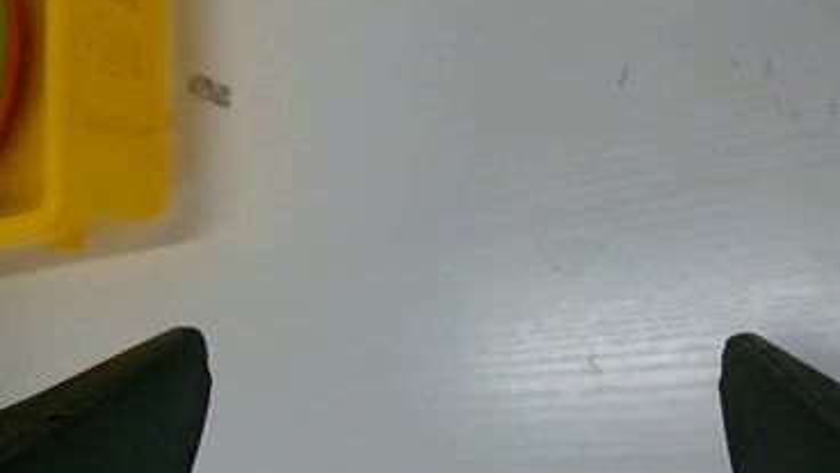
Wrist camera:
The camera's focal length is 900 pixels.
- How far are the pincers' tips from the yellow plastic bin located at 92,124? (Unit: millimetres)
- 282 mm
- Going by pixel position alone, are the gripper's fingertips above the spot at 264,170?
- no
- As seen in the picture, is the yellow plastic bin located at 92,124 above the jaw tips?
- yes
